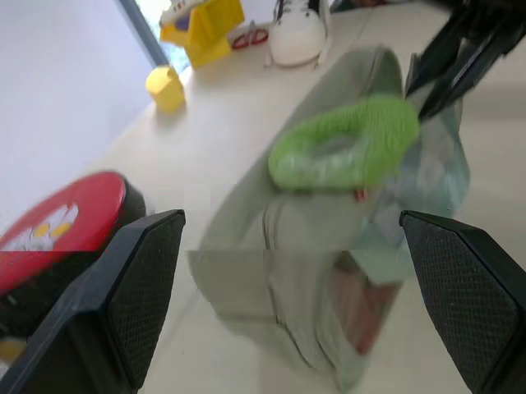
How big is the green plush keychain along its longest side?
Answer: Roughly 7.5 cm.
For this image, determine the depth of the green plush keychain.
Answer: That's 15.3 cm.
